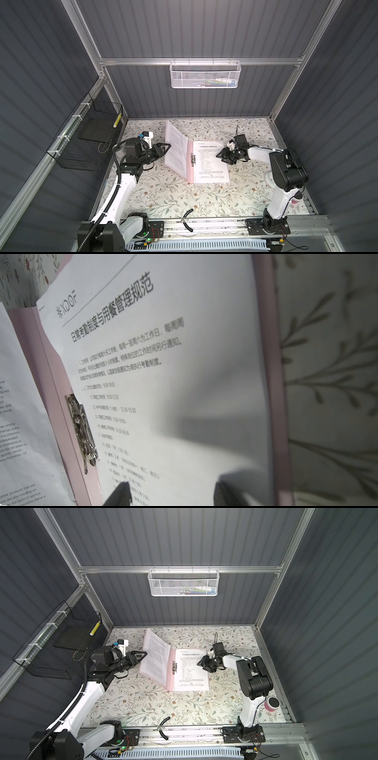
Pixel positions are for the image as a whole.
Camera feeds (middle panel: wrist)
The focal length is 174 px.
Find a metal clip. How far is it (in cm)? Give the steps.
Pixel: (81, 430)
Edge pixels: (74, 396), (91, 465)
Span in the image = √((91 − 74)² + (465 − 396)²) = 71 px
Physical span ≈ 8.9 cm
Distance from the camera = focal length × physical span / span in the image = 174 × 8.9 / 71 = 21.8 cm
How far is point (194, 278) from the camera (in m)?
0.071
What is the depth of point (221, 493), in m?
0.083
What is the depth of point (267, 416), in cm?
6.8
